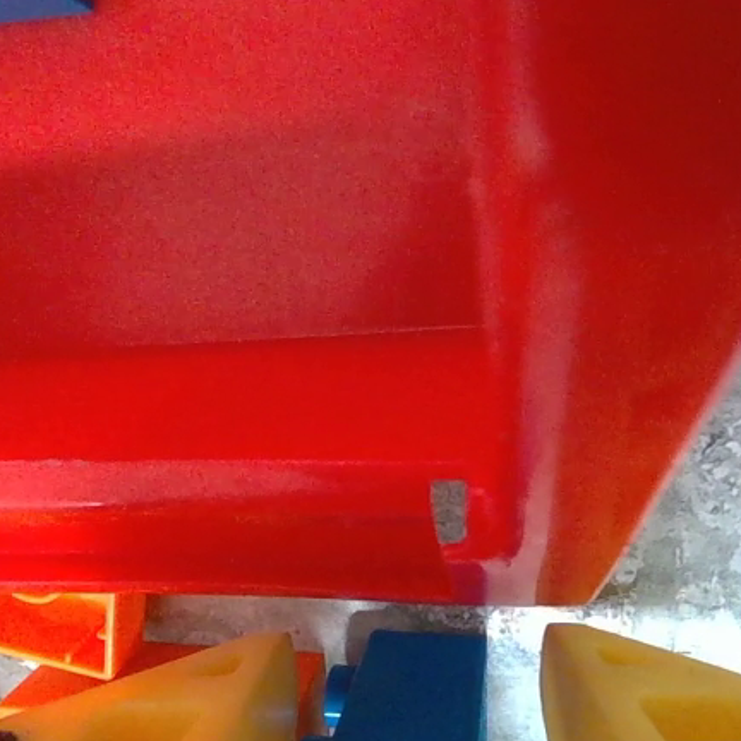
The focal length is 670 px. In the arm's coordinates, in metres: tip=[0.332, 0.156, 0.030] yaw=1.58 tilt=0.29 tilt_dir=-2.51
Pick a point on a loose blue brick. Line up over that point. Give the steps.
Loose blue brick: pixel (402, 733)
Spot straight below the gripper: (435, 606)
Offset right in the image ≈ -0.001 m
Offset up in the image ≈ -0.006 m
Image right, in the arm's axes = (cos(yaw), sin(yaw)) = (cos(1.58), sin(1.58)) = (-0.009, 1.000)
Image up, in the arm's axes = (-sin(yaw), cos(yaw)) = (-1.000, -0.009)
Move = offset right × image right + offset up × image up = -0.001 × (-0.009, 1.000) + (-0.006) × (-1.000, -0.009) = (0.006, -0.001) m
Target = tip + move = (0.332, 0.156) + (0.006, -0.001) = (0.338, 0.155) m
Distance to move = √(0.006² + (-0.001)²) = 0.006 m
Lined up to begin with (within 0.02 m)? 0.006 < 0.02, so yes
